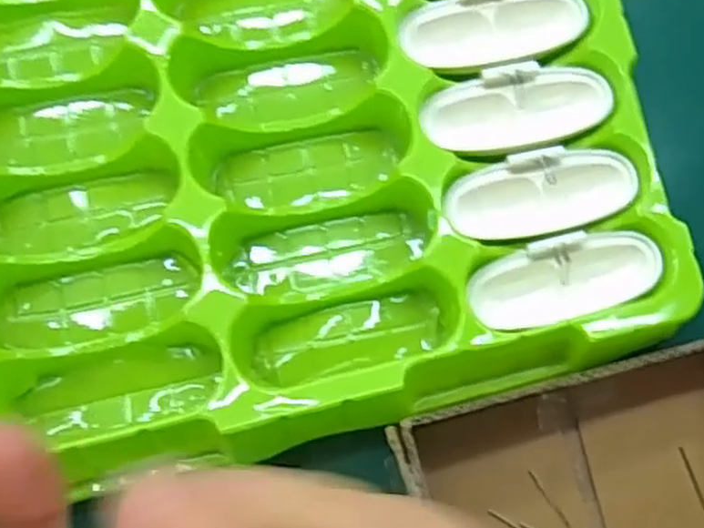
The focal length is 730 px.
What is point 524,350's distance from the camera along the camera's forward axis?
23.6 cm

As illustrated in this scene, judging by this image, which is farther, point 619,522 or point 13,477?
point 619,522

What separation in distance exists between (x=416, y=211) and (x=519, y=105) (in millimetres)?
56

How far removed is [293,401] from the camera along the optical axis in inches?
8.91

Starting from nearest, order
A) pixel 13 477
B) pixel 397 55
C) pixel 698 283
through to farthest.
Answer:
pixel 13 477
pixel 698 283
pixel 397 55

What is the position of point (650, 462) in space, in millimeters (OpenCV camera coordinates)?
(106, 71, 243)

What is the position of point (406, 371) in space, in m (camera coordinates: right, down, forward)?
(0.018, 0.034, 0.228)

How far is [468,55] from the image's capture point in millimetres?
265

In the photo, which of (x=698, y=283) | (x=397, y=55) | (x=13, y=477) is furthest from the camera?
(x=397, y=55)

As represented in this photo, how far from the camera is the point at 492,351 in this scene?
233mm

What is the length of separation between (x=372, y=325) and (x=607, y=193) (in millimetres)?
95

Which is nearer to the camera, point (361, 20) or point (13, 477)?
point (13, 477)

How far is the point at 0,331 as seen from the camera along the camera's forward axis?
25.5 centimetres

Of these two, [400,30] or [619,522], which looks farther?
[400,30]

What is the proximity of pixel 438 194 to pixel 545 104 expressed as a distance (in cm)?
5.5

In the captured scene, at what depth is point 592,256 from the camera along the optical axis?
9.72 inches

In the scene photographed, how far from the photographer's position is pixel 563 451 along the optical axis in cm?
24.5

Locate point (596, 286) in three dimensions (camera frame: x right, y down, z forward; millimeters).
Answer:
(86, 8, 248)

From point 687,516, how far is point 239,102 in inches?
8.54

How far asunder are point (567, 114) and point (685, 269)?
0.069m

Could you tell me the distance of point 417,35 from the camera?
0.881ft

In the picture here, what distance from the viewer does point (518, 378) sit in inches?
9.77

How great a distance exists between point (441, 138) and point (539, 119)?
35 mm
